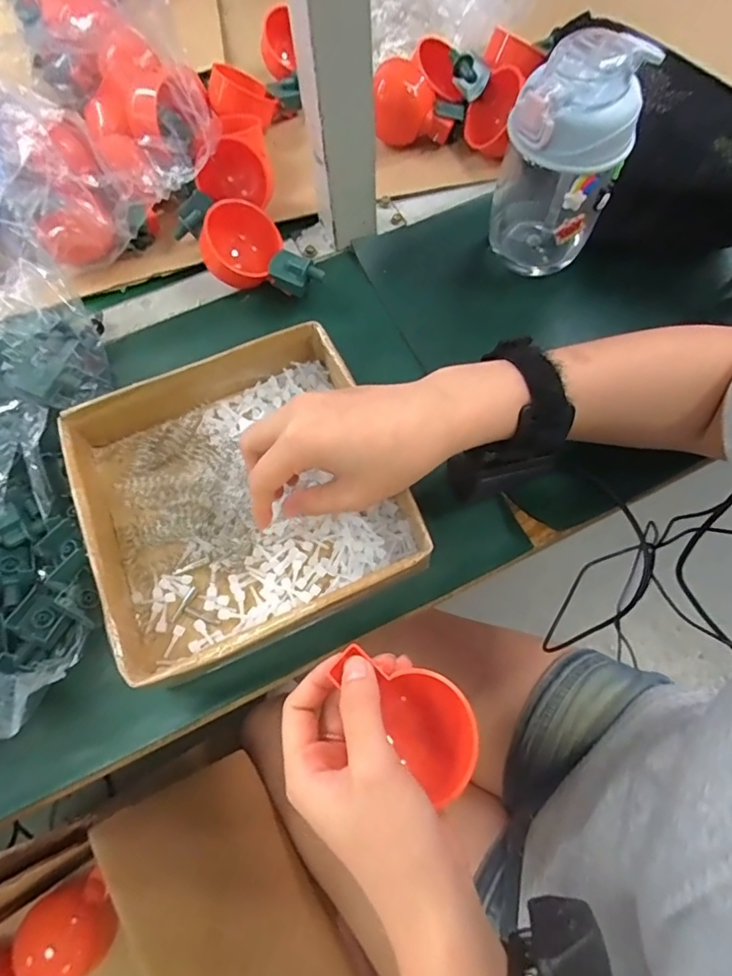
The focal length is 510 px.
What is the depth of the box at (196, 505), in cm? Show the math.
Opposite edges: (103, 623), (412, 496)
Actual size ≈ 22.0 cm
Size in the image = √((412 − 103)² + (623 − 496)²) = 334 px
Depth = focal length × actual size ÷ size in the image = 510 × 22.0 ÷ 334 = 33.6 cm
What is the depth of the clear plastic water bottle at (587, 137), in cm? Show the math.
Opposite edges: (627, 33), (515, 272)
Actual size ≈ 19.7 cm
Size in the image = √((627 − 515)² + (272 − 33)²) = 264 px
Depth = focal length × actual size ÷ size in the image = 510 × 19.7 ÷ 264 = 38.1 cm
